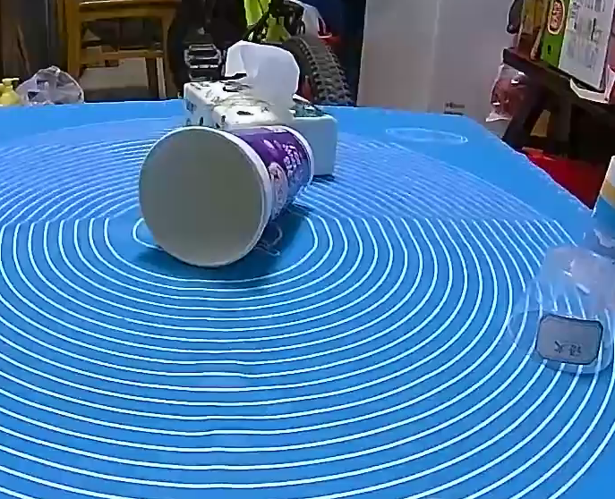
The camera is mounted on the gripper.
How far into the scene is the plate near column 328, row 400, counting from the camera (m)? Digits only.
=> Plate not found
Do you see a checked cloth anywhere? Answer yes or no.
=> No
